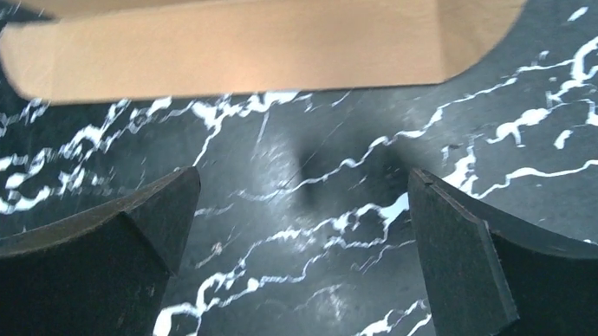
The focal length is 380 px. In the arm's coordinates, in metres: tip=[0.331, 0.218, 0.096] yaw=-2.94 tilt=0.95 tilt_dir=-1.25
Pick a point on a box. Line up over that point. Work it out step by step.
Box: pixel (208, 7)
Where the gripper would land: (328, 170)
Error right in the image ≈ -0.076 m
Error up in the image ≈ 0.105 m
Image right, in the arm's axes = (cos(yaw), sin(yaw)) = (cos(-2.94), sin(-2.94)) = (-0.980, -0.200)
Image up, in the arm's axes = (-sin(yaw), cos(yaw)) = (0.200, -0.980)
Move = error right × image right + error up × image up = -0.076 × (-0.980, -0.200) + 0.105 × (0.200, -0.980) = (0.095, -0.088) m
New position = tip + move = (0.331, 0.218) + (0.095, -0.088) = (0.426, 0.130) m
Distance to move = √(0.095² + (-0.088)²) = 0.129 m
Lined up already (within 0.02 m)? 0.129 ≥ 0.02, so no
